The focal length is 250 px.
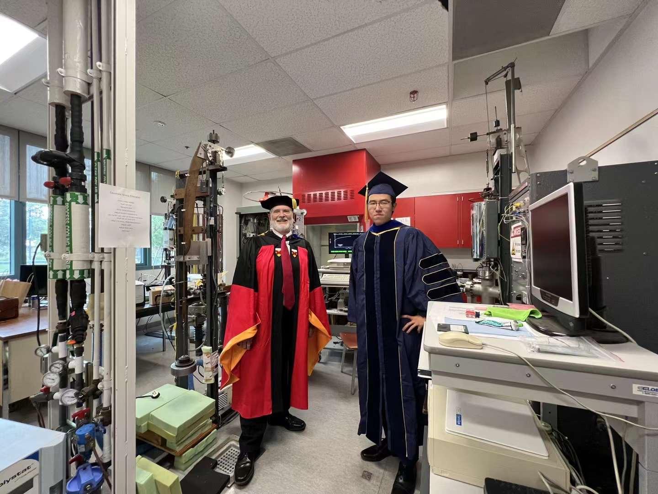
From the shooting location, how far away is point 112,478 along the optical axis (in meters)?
0.88

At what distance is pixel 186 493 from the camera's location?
1.36 meters

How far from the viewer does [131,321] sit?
3.00ft

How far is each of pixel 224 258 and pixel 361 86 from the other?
3921mm

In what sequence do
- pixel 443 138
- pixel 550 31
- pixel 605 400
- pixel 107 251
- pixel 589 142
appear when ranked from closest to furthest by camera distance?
pixel 605 400
pixel 107 251
pixel 550 31
pixel 589 142
pixel 443 138

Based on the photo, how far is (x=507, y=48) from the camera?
170cm

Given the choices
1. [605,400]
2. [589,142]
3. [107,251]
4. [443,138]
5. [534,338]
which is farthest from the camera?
[443,138]

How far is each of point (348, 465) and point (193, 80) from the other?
2968 mm

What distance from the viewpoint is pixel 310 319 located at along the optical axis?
5.84 feet

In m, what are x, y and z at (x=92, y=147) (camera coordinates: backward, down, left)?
(-0.90, -0.36, 0.85)

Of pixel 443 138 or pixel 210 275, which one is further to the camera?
pixel 443 138

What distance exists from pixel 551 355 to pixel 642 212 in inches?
27.3

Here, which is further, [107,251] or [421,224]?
[421,224]

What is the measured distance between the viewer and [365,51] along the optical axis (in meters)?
1.68

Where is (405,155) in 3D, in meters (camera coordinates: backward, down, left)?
(-3.58, -1.31, -1.09)

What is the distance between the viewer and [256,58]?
174cm

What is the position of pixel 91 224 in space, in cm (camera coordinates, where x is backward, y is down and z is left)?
(-106, -10, 101)

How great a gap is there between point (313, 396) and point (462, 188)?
330cm

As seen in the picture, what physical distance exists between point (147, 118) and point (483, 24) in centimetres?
296

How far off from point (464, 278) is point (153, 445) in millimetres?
3336

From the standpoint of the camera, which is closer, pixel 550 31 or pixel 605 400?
pixel 605 400

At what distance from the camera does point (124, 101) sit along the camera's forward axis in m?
0.88

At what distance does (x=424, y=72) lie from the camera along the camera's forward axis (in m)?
1.89
